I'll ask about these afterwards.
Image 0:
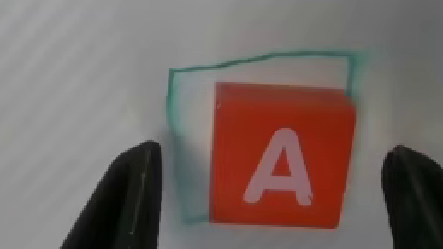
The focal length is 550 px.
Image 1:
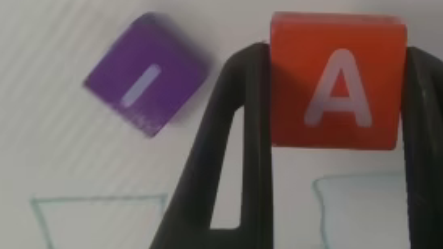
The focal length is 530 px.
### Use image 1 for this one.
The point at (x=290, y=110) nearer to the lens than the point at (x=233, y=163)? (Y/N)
Y

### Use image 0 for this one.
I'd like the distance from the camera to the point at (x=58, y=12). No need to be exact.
123 mm

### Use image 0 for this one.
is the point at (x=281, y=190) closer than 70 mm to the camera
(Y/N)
N

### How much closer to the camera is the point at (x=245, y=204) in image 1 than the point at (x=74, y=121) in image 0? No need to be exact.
44 mm

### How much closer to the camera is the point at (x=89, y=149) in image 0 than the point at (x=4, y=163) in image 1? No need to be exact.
82 mm

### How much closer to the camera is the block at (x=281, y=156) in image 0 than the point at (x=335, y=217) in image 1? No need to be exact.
89 mm

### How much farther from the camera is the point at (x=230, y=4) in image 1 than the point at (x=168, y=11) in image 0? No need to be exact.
55 mm

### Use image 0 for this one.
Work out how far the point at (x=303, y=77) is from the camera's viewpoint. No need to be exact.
129 mm

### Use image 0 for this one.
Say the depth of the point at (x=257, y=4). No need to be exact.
124 mm

